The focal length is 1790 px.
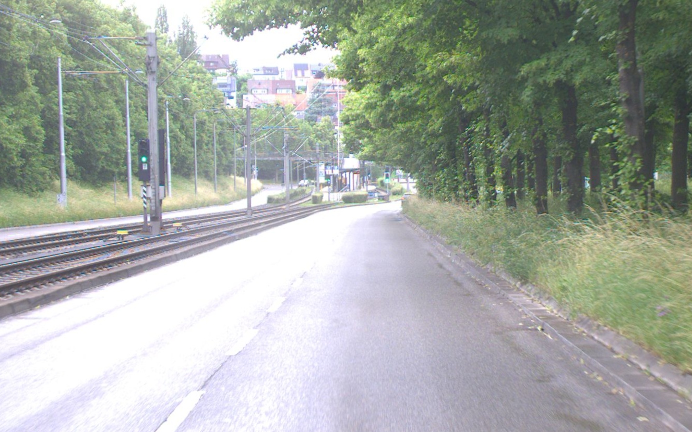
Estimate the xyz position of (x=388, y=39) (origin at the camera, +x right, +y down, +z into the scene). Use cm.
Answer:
(84, -350, 3566)

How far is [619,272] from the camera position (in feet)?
58.0

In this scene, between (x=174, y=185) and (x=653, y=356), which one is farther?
(x=174, y=185)

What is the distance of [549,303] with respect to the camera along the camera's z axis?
75.1ft

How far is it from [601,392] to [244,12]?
18.0 metres

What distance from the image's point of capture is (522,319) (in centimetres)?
2114

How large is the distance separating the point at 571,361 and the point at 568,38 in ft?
48.1

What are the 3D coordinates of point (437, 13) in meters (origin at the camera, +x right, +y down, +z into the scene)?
(1.81, -3.99, 35.34)

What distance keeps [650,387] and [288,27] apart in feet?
61.7

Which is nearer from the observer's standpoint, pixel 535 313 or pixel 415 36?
pixel 535 313

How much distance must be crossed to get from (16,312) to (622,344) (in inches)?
325

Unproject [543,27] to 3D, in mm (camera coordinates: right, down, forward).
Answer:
(3492, -3322, 31602)

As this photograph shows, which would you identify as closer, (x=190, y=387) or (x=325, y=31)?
(x=190, y=387)

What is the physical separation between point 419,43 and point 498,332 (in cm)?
1322

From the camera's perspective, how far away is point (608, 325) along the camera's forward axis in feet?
57.1

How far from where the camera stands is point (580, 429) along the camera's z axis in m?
11.4

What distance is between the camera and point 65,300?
24.3m

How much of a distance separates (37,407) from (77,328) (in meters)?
6.98

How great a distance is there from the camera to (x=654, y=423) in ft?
38.1

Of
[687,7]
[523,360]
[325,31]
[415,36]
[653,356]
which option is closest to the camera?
[653,356]

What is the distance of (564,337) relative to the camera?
1834 cm

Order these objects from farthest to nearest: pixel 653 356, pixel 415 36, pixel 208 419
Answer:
1. pixel 415 36
2. pixel 653 356
3. pixel 208 419

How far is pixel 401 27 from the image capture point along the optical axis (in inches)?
1395
